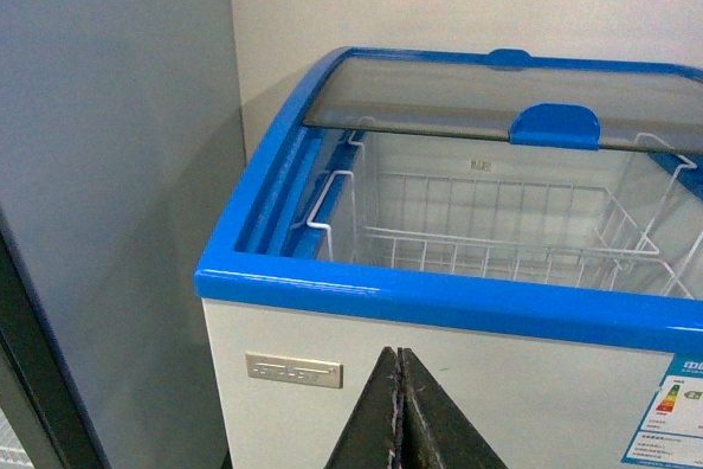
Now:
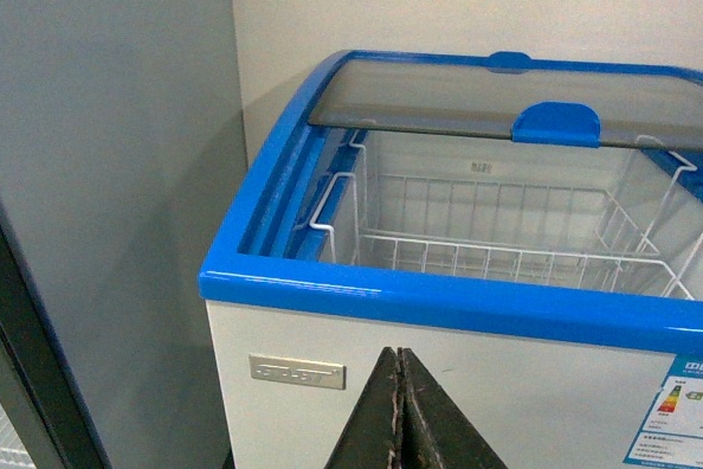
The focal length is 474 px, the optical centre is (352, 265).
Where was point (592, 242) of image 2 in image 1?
[591, 240]
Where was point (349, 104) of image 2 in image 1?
[346, 103]
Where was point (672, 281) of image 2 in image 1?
[672, 279]
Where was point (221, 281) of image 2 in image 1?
[218, 279]
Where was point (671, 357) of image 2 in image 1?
[670, 356]
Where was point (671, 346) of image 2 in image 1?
[670, 345]
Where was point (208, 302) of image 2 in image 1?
[205, 300]
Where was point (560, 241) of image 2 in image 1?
[559, 239]
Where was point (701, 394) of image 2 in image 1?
[699, 394]
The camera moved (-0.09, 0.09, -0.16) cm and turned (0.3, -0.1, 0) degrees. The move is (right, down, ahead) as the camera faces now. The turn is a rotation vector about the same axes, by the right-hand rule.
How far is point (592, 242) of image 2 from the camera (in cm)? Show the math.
Same point in image 1: (591, 240)
Lens distortion: small
Without the rotation = (591, 240) rotated by (-0.3, 0.1, 0) degrees = (592, 242)
Disparity in x = 592 - 592 = 0 px, too small to triangulate
Depth: about 79.8 cm
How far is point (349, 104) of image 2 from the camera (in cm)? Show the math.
Same point in image 1: (346, 103)
Lens distortion: small
Without the rotation = (346, 103) rotated by (-0.3, 0.1, 0) degrees = (347, 106)
Disparity in x = 347 - 349 = -2 px, too small to triangulate
Depth: about 50.9 cm
